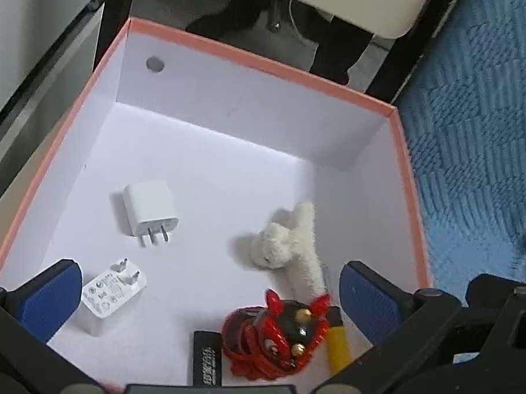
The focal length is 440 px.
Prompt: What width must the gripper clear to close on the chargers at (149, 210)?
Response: In reality, the chargers at (149, 210) is 1.8 inches wide.

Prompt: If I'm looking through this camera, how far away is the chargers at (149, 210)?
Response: From where the picture was taken, the chargers at (149, 210) is about 16.0 inches away.

